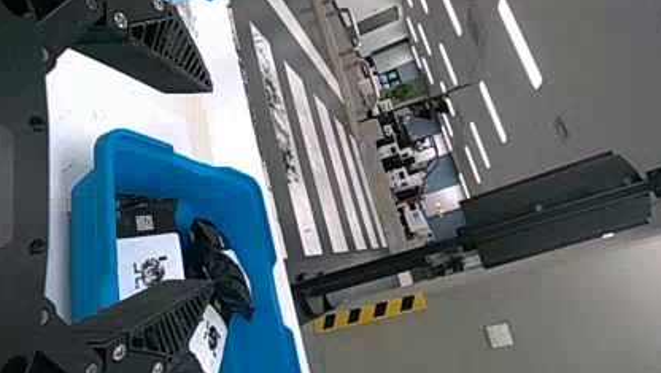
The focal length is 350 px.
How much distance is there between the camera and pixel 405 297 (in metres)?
2.32

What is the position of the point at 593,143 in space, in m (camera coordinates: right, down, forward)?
(2.625, -0.429, 3.358)

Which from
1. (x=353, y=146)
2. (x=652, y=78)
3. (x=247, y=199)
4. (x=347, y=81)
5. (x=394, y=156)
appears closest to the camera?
(x=247, y=199)

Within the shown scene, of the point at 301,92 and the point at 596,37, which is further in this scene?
the point at 301,92

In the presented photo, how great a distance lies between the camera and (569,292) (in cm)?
198.7

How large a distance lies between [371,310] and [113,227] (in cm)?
230.7

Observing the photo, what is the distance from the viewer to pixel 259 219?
0.46 m

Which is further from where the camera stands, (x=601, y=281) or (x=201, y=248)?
(x=601, y=281)

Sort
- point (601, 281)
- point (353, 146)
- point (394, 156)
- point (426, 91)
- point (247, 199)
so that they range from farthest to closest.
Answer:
point (394, 156) > point (426, 91) > point (353, 146) > point (601, 281) > point (247, 199)

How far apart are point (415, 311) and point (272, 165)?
1.47 meters

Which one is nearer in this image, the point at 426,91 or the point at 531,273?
the point at 531,273

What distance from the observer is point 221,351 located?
1.167 feet

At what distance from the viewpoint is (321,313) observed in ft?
8.54

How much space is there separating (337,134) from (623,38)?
360.9 cm

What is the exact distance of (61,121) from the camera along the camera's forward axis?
32.0cm

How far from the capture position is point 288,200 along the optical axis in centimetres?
275.7

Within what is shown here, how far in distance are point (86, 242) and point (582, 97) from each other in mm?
4125

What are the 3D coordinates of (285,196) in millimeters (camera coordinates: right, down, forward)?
(-353, 74, 2720)

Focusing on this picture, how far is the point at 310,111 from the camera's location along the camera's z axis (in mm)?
4293

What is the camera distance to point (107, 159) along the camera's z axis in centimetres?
26.4

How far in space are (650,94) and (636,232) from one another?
3.388 ft

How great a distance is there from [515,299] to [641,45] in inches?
78.51

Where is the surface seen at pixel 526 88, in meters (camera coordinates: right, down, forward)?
(2.634, -1.324, 4.538)
